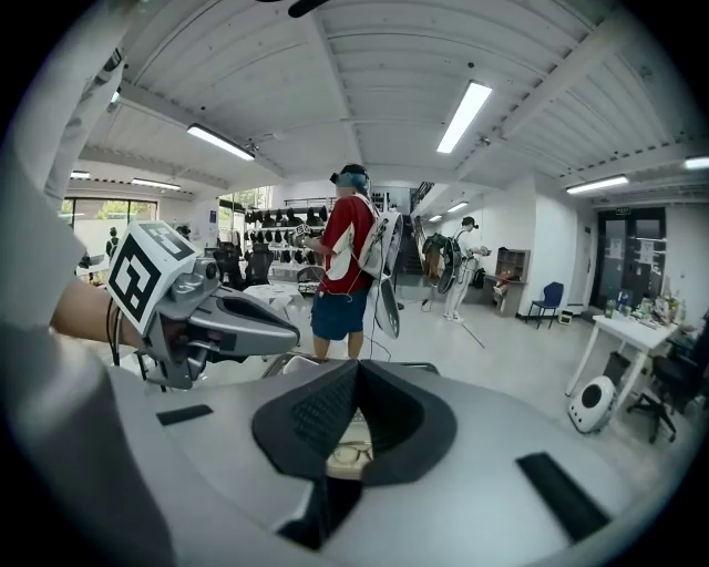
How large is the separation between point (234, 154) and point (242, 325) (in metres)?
3.978

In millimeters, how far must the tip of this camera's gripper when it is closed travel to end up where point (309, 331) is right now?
2143

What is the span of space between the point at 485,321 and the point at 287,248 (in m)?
3.888

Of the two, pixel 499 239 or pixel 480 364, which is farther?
pixel 499 239

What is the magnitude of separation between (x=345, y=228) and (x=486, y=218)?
433.2 centimetres

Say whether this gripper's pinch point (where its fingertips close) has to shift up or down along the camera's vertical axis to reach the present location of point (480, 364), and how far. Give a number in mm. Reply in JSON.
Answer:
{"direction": "down", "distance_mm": 853}

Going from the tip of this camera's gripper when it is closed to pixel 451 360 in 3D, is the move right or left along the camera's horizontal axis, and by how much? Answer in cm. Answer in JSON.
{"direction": "right", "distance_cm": 96.7}

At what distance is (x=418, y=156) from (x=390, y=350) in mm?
3291

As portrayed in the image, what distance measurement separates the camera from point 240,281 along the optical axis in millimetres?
2372

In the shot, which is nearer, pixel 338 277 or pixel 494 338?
pixel 338 277

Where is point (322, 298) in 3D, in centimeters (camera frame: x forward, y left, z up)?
(108.1, 25.5, -13.1)

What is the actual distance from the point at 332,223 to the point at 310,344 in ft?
4.645

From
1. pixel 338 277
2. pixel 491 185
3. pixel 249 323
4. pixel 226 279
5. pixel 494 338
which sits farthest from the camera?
pixel 491 185

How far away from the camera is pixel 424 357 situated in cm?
164.0

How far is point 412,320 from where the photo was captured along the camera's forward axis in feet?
8.383

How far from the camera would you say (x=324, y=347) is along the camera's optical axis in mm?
1224

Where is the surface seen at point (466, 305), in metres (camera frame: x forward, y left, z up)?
(3.217, -2.266, -0.570)

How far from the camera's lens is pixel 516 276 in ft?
8.078

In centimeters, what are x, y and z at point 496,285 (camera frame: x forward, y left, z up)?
(281.7, -272.4, -13.2)

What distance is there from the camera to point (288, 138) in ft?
6.991

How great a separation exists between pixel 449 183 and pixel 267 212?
387.0 centimetres

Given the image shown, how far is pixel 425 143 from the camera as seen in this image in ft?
7.086

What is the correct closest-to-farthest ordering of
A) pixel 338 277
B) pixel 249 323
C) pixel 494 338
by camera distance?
pixel 249 323
pixel 338 277
pixel 494 338

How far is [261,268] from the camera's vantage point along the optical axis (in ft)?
8.023

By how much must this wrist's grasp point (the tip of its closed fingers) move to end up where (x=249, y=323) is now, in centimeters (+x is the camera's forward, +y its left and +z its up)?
(2.8, 9.7, 1.1)

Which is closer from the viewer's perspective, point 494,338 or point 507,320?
point 494,338

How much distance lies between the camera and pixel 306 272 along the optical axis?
3.057 m
